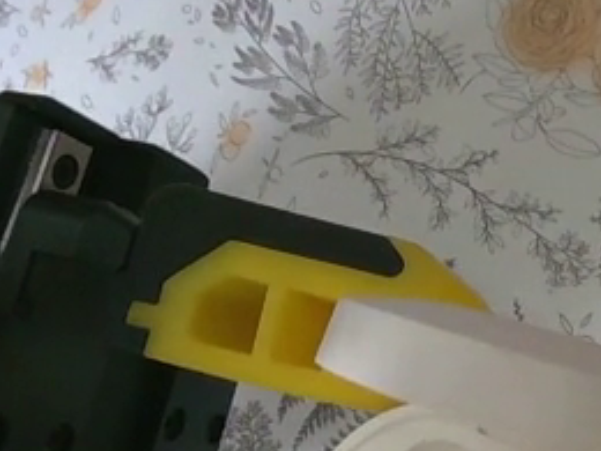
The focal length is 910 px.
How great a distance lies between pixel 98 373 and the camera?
0.156m

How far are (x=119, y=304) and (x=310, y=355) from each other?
0.094 ft

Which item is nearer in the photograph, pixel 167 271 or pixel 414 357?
pixel 414 357

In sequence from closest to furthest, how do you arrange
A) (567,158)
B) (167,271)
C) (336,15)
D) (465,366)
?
(465,366)
(167,271)
(567,158)
(336,15)

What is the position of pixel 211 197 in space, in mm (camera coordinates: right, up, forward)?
(-13, 4, 134)

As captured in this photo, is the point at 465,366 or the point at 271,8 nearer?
the point at 465,366

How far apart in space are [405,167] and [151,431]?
0.599 feet

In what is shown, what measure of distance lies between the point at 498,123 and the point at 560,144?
25mm

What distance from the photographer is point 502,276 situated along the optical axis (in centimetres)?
29.6

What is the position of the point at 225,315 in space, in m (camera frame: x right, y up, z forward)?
(-0.011, -0.013, 0.135)

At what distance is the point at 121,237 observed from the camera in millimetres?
135

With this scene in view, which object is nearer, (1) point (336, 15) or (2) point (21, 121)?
(2) point (21, 121)

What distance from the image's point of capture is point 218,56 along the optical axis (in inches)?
15.87

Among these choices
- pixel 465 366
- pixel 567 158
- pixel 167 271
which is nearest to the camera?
pixel 465 366

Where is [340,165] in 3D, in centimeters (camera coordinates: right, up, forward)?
(1.6, 2.3, 34.8)

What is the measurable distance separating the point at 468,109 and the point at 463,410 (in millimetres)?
249

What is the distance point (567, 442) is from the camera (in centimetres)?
8.0

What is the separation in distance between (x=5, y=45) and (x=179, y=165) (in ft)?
1.209

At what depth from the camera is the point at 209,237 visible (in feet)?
0.437

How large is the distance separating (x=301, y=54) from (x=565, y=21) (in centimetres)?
11.4

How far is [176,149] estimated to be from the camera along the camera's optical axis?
402mm

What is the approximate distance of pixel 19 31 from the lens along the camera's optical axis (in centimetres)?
49.7

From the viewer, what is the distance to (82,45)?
463 mm
